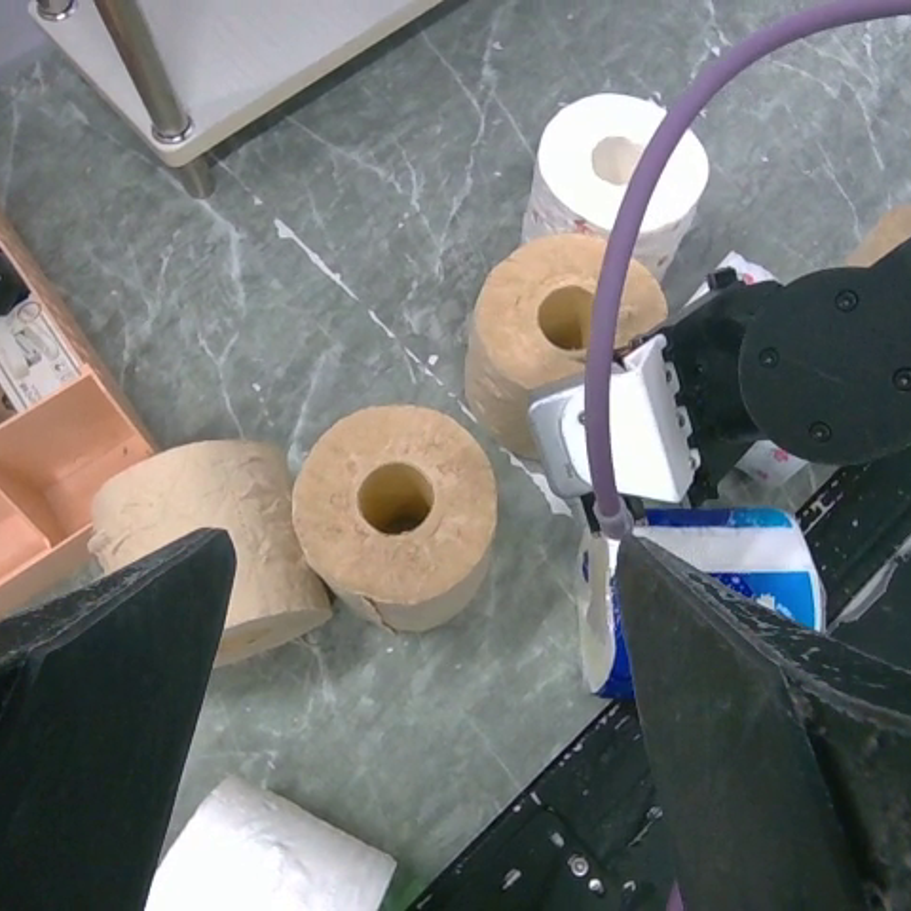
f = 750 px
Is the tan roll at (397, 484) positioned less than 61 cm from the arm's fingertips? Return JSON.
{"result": true}
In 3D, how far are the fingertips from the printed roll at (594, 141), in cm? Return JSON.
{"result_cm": 40.2}
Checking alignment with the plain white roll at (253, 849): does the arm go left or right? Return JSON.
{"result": "left"}
